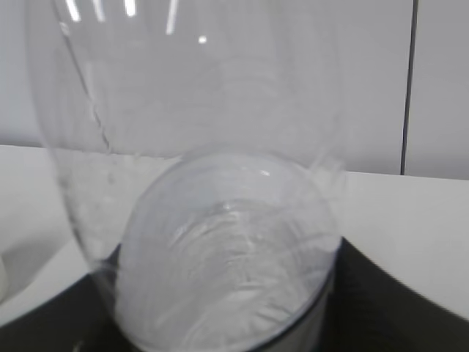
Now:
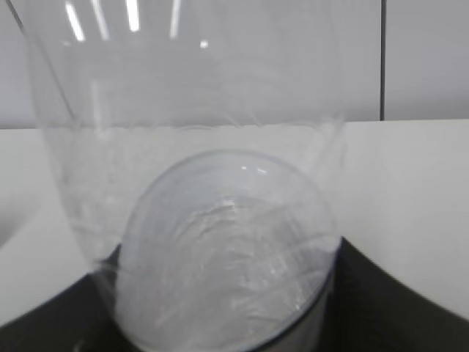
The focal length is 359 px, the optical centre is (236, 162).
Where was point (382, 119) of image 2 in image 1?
[402, 173]
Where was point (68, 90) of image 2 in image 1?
[106, 118]
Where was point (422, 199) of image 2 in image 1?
[438, 260]
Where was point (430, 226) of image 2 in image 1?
[444, 289]
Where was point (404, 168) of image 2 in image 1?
[421, 226]
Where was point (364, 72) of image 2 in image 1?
[387, 129]
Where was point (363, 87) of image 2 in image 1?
[385, 142]
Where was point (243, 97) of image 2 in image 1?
[270, 139]
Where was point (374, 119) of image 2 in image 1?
[395, 172]
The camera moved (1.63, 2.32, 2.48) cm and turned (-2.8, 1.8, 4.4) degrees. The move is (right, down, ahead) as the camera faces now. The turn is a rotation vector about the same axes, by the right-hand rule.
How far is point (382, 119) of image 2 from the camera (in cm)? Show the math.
In image 1: (402, 173)
Lens distortion: small
Corrected for the turn = (402, 173) rotated by (2.8, -1.8, -4.4) degrees = (388, 143)
Shift in y = 143 − 119 = 24 px
Pixels from centre = 143 − 162 = -19 px
Depth = (focal length × move down − pixels from centre × move ahead) ÷ shift = (359 × 2.32 − (-19) × 2.48) ÷ 24 = (832.88 − (-47.12)) ÷ 24 = 880 ÷ 24 = 36.7 cm
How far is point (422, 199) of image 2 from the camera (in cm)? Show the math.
In image 1: (438, 260)
Lens distortion: small
Corrected for the turn = (438, 260) rotated by (2.8, -1.8, -4.4) degrees = (427, 225)
Shift in y = 225 − 199 = 26 px
Pixels from centre = 225 − 162 = 63 px
Depth = (focal length × move down − pixels from centre × move ahead) ÷ shift = (359 × 2.32 − 63 × 2.48) ÷ 26 = (832.88 − 156.24) ÷ 26 = 676.64 ÷ 26 = 26.0 cm
